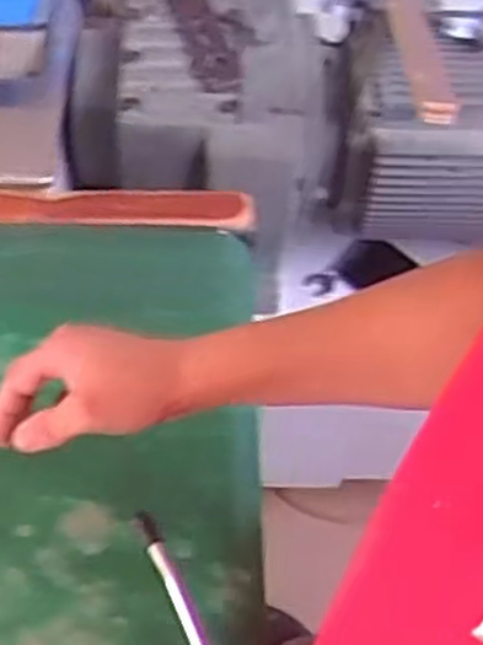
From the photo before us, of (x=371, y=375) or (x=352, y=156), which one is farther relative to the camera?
(x=352, y=156)

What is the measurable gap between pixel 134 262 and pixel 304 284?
42.3cm

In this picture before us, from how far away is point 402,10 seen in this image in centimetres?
106.3

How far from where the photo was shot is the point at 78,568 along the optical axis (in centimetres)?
67.7

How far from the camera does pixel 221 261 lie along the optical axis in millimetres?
859

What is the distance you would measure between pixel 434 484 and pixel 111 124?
69.9 centimetres

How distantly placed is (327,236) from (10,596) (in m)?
0.683

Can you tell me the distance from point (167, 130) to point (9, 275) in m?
0.260

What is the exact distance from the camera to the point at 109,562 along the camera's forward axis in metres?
0.681

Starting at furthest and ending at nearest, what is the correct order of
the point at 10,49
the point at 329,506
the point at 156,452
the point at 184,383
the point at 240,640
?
the point at 329,506 → the point at 10,49 → the point at 156,452 → the point at 240,640 → the point at 184,383

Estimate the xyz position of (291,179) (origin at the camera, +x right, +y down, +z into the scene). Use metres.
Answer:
(0.055, -0.158, 1.045)

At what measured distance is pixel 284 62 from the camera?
3.346 feet

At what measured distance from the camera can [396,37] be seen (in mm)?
1040

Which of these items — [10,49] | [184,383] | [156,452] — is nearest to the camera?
[184,383]

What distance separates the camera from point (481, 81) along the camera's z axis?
1025 millimetres

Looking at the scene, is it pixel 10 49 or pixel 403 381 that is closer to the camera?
pixel 403 381

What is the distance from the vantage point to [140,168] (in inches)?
40.13

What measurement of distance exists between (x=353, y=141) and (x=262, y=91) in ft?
0.429

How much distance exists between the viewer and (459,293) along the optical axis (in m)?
0.573

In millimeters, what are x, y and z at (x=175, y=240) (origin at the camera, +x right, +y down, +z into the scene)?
(-61, -75, 857)

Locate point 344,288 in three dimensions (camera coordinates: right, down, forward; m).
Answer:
(0.134, -0.045, 1.234)

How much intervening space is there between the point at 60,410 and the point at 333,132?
578 millimetres

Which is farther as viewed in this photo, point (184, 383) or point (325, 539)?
point (325, 539)
